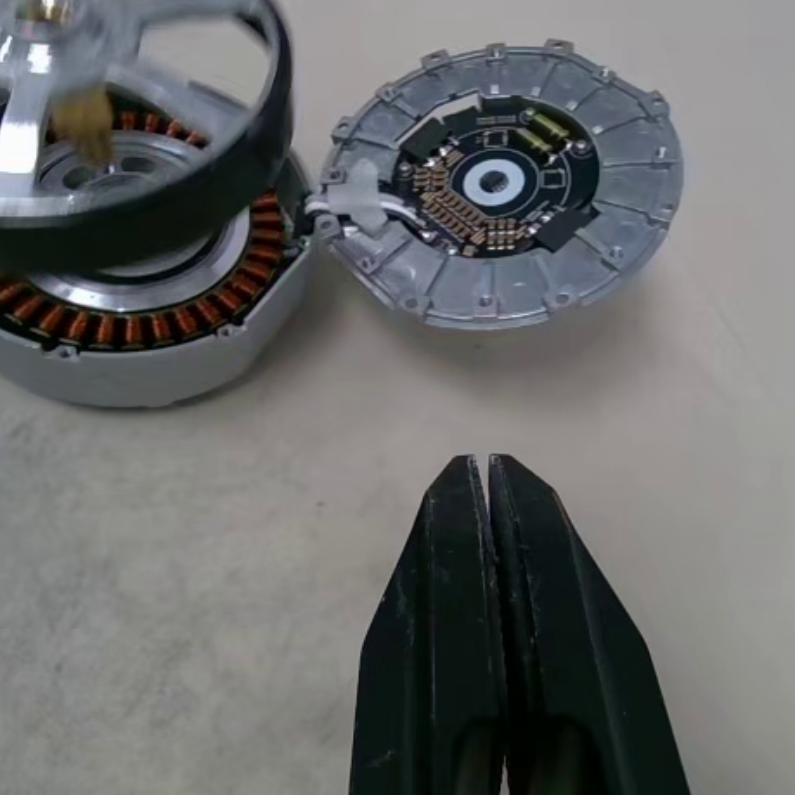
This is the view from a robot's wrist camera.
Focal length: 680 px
the lid at pixel (503,184) aperture needed = 9 cm
measured depth of the lid at pixel (503,184) = 17 cm
